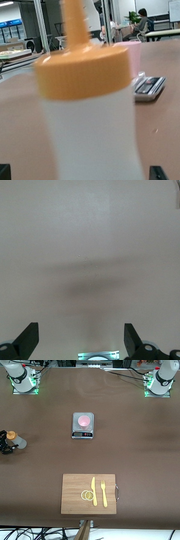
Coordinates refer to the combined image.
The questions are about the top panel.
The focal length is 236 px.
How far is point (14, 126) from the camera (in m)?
0.475
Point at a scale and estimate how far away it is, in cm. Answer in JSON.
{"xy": [148, 87], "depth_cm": 52.8}
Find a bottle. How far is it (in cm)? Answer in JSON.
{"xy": [90, 138], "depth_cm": 11.2}
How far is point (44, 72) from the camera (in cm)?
11.2
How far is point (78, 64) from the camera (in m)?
0.102
